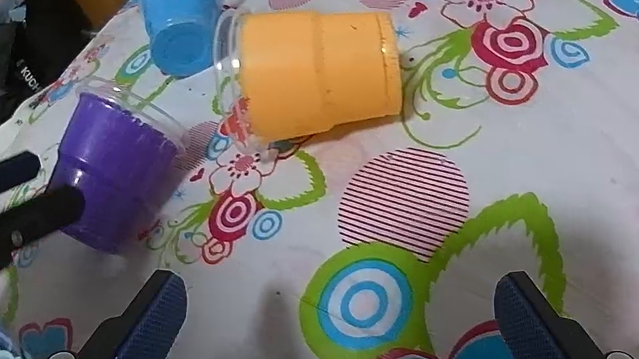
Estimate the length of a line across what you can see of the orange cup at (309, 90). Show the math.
Actual span ≈ 5.9 cm
Opposite edges: (309, 11), (309, 134)
Span in pixels = 134 - 11 = 123 px
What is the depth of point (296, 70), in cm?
17.6
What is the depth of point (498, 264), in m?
0.151
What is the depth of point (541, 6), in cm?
24.0
